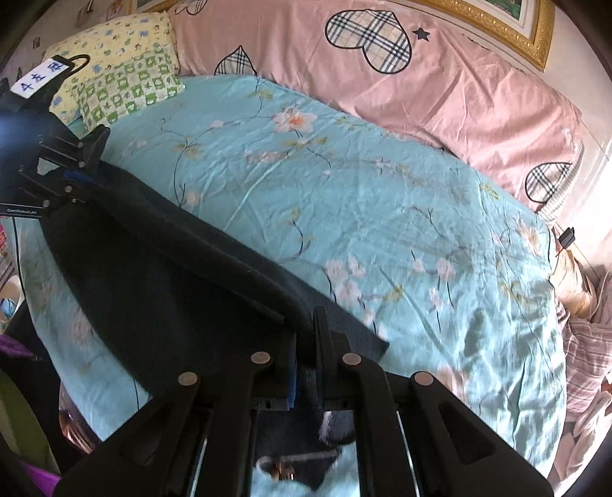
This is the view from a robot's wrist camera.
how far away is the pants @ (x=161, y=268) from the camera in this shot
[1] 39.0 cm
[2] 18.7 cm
[2]
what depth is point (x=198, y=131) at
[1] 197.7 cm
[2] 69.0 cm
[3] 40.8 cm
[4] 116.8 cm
[3]
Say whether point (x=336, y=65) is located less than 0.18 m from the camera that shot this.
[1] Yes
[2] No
[2]
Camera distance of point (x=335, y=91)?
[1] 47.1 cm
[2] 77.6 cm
[1]
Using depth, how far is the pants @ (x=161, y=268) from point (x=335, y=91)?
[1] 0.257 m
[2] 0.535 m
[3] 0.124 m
[2]
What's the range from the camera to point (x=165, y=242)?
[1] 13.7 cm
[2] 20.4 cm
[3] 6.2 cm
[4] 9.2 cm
[1]
